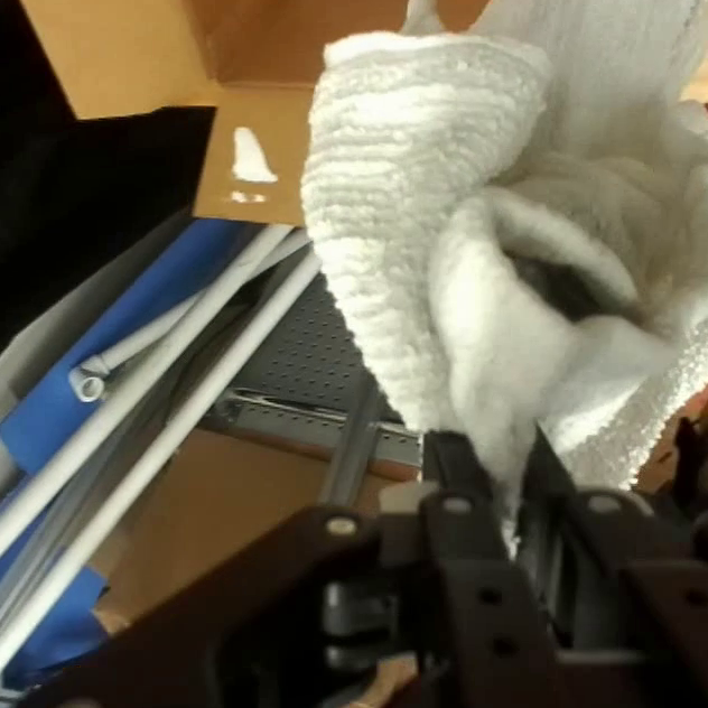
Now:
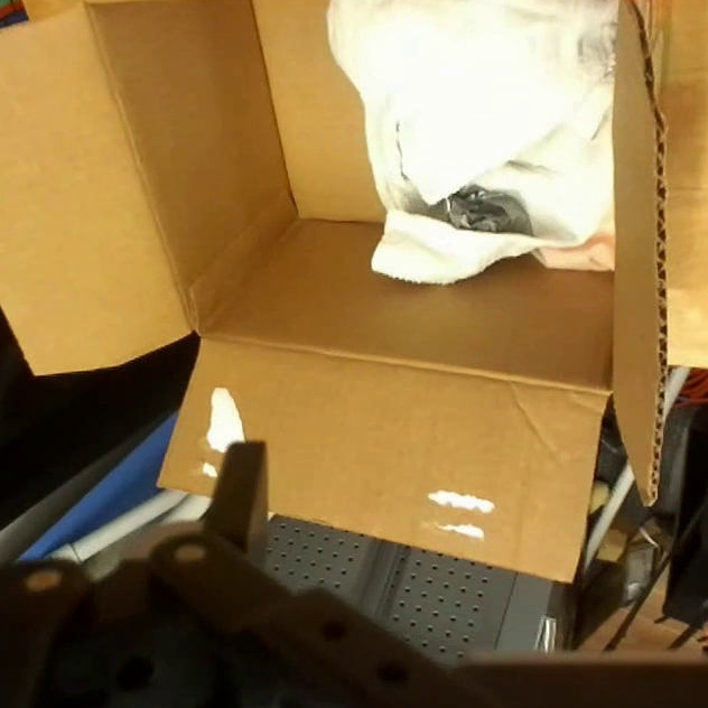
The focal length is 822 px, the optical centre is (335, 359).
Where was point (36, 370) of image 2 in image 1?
[78, 113]
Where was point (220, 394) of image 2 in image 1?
[242, 132]
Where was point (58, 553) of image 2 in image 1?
[85, 363]
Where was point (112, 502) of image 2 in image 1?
[130, 316]
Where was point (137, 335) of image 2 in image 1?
[164, 83]
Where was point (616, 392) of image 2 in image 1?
hidden
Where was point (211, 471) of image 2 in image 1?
[240, 197]
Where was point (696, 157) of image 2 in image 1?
out of view
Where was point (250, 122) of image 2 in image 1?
out of view
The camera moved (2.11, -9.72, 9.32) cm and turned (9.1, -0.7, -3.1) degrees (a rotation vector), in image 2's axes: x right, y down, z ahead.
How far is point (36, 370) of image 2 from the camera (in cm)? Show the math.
In image 1: (78, 113)
Lens distortion: small
With the camera's turn undone = (78, 113) rotated by (-9.1, 0.7, 3.1) degrees = (107, 238)
Shift in y = 238 - 370 = -132 px
Pixels from centre = 238 - 359 = -121 px
Depth = (focal length × move down - pixels from centre × move ahead) / shift = (822 × (-9.72) - (-121) × 9.32) / (-132) = (-7989.84 - (-1127.72)) / (-132) = -6862.12 / (-132) = 52.0 cm
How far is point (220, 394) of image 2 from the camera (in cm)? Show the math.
In image 1: (242, 132)
Lens distortion: small
With the camera's turn undone = (242, 132) rotated by (-9.1, 0.7, 3.1) degrees = (263, 264)
Shift in y = 264 - 394 = -130 px
Pixels from centre = 264 - 359 = -95 px
Depth = (focal length × move down - pixels from centre × move ahead) / shift = (822 × (-9.72) - (-95) × 9.32) / (-130) = (-7989.84 - (-885.4)) / (-130) = -7104.44 / (-130) = 54.6 cm
